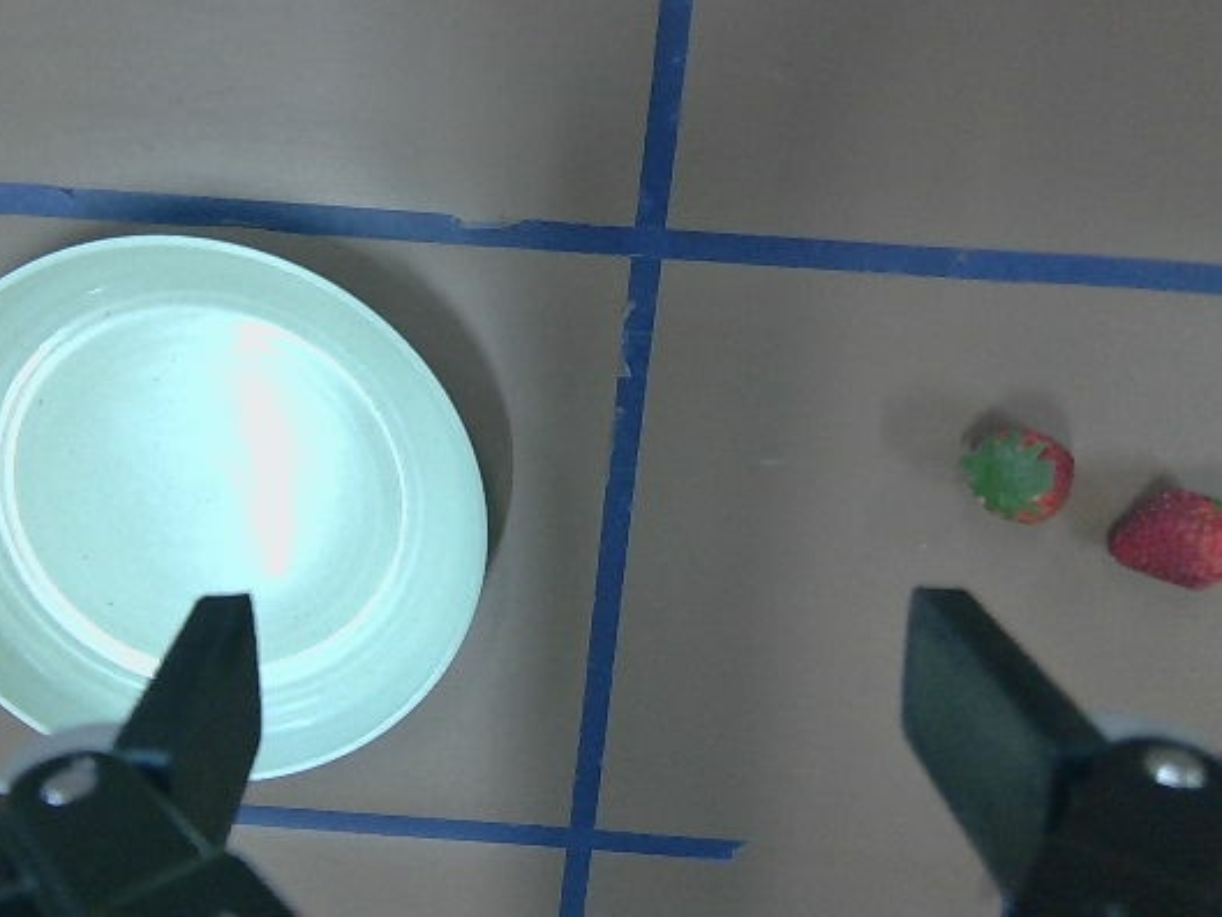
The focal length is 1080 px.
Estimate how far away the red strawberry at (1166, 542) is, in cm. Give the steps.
Actual size ≈ 3.0 cm
Edge pixels: (1166, 490), (1166, 580)
Size in pixels = 580 − 490 = 90 px
Distance = focal length × actual size / size in pixels = 1080 × 3.0 / 90 = 36.0 cm
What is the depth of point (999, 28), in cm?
32.3
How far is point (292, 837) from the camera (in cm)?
42.3
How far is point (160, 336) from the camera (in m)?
0.35
